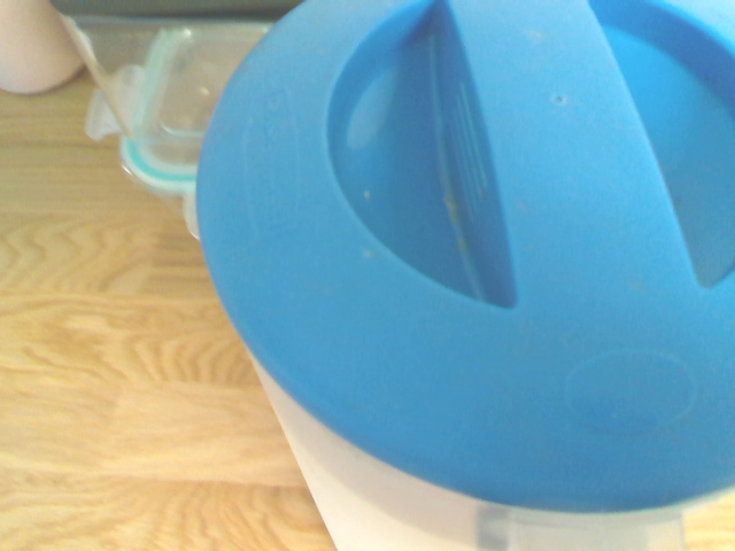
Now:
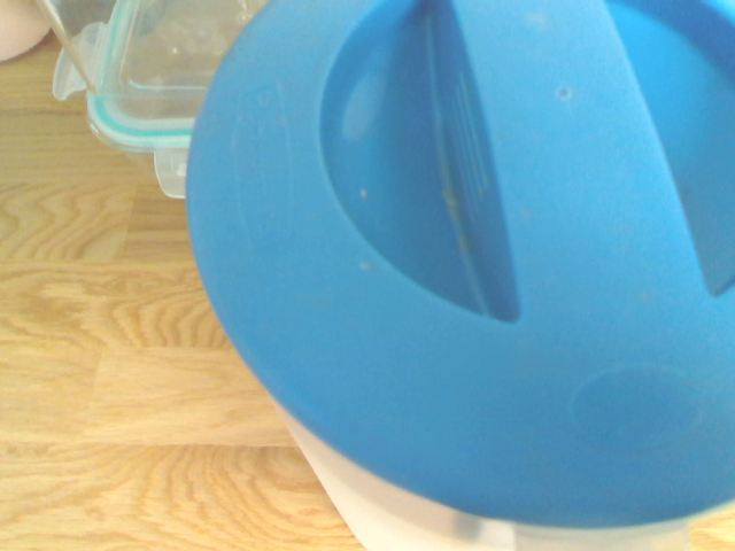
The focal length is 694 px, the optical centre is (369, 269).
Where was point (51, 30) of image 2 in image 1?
[85, 65]
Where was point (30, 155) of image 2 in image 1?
[59, 187]
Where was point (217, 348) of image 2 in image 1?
[235, 385]
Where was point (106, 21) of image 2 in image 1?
[142, 63]
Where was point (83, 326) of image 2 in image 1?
[104, 359]
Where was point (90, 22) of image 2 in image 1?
[125, 62]
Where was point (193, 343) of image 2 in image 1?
[212, 380]
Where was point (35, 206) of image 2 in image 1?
[62, 237]
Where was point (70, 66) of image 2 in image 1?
[105, 106]
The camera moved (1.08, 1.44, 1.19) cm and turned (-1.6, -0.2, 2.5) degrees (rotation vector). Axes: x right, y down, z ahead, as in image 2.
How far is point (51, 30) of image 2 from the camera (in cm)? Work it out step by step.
In image 1: (85, 65)
Lens distortion: small
With the camera's turn undone = (85, 65) rotated by (1.6, 0.2, -2.5) degrees = (76, 57)
Parallax in y = 57 - 30 = 27 px
Pixels from centre = 57 - 269 = -212 px
Depth = (focal length · move down - pixels from centre · move ahead) / parallax = (694 · 1.44 - (-212) · 1.19) / 27 = (999.36 - (-252.28)) / 27 = 1251.64 / 27 = 46.4 cm
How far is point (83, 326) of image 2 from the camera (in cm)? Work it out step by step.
In image 1: (104, 359)
Lens distortion: small
With the camera's turn undone = (104, 359) rotated by (1.6, 0.2, -2.5) degrees = (111, 351)
Parallax in x = 111 - 83 = 28 px
Pixels from centre = 111 - 369 = -258 px
Depth = (focal length · move right - pixels from centre · move ahead) / parallax = (694 · 1.08 - (-258) · 1.19) / 28 = (749.52 - (-307.02)) / 28 = 1056.54 / 28 = 37.7 cm
